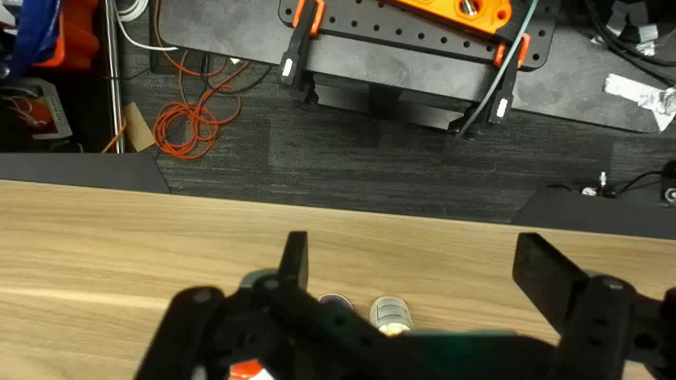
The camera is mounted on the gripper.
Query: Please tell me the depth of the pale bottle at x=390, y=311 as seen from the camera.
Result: Around 0.371 m
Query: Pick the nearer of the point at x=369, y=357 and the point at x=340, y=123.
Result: The point at x=369, y=357
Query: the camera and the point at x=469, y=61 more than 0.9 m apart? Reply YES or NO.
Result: NO
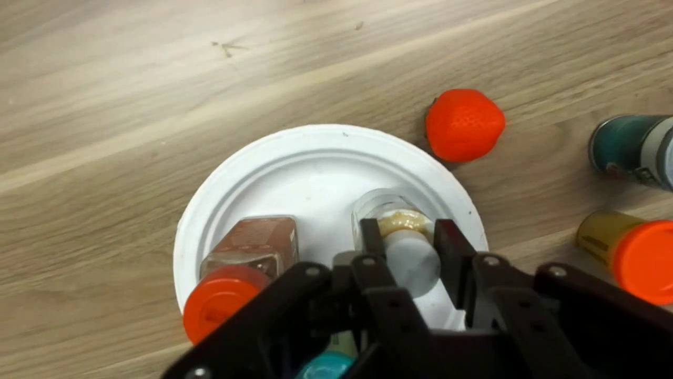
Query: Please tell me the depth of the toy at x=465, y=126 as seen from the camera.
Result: Around 0.222 m
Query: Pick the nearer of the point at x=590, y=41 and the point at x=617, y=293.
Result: The point at x=617, y=293
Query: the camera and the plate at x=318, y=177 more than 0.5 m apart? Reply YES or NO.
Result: NO
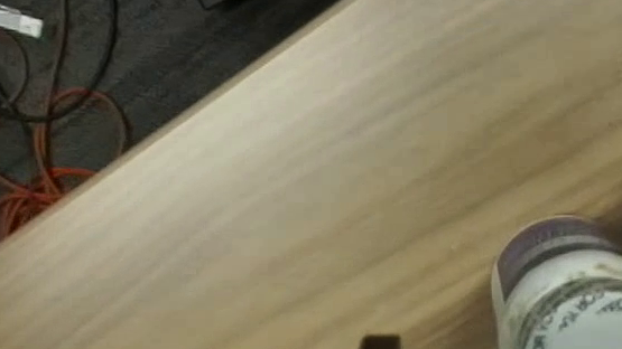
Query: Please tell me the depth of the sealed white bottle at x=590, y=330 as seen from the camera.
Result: Around 0.178 m
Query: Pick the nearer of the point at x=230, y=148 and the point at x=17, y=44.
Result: The point at x=230, y=148
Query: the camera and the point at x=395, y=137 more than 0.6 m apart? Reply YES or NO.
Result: NO
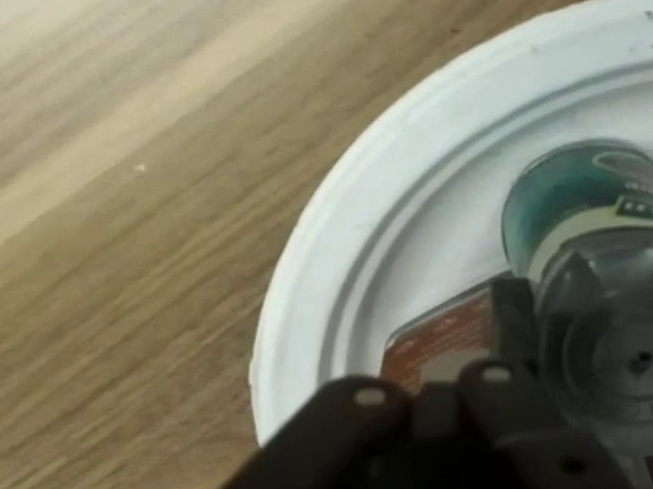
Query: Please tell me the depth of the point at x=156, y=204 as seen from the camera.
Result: Around 0.224 m
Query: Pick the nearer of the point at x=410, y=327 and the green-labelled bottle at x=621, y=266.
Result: The green-labelled bottle at x=621, y=266
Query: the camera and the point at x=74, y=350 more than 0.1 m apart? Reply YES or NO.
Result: YES
